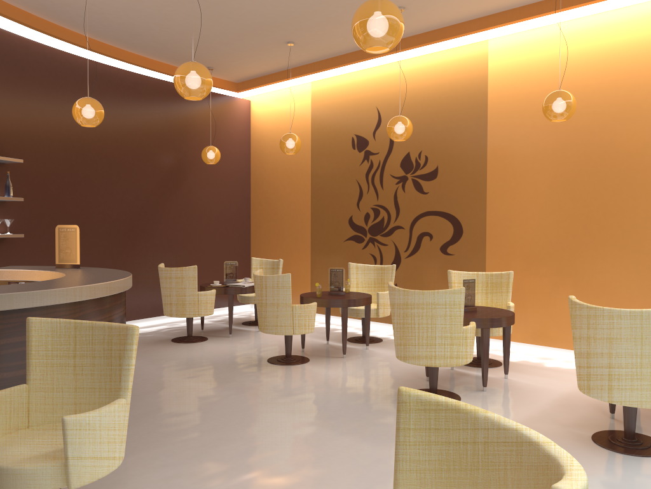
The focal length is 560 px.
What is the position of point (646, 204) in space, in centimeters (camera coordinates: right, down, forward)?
(339, -42, 595)

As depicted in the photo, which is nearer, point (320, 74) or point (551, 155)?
point (551, 155)

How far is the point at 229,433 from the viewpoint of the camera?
4.09 metres

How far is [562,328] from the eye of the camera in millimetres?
6555

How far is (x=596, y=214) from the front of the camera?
628 centimetres

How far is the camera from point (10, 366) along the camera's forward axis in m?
3.41

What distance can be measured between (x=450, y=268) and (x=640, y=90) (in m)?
3.00

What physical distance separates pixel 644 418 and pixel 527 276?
2.56 m

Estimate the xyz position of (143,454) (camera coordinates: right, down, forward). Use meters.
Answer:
(-1.19, 1.38, 3.71)

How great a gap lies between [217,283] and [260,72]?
11.8 feet

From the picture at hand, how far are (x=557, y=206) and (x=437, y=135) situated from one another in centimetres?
190

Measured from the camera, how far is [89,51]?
7.65 m

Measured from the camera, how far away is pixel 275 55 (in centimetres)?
822

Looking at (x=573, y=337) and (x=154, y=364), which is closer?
(x=573, y=337)

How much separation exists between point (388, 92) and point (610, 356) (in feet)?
17.9

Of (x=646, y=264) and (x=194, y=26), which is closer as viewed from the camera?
(x=646, y=264)

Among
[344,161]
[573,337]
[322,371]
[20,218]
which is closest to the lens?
[573,337]

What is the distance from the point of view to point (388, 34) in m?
3.08

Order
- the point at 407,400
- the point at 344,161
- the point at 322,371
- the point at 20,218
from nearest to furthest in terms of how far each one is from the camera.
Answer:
the point at 407,400 → the point at 322,371 → the point at 20,218 → the point at 344,161

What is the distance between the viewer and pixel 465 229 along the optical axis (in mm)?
7377

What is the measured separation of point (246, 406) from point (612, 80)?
512cm

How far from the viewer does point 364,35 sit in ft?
10.2

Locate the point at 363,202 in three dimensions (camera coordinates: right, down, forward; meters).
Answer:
(0.58, -0.64, 8.50)
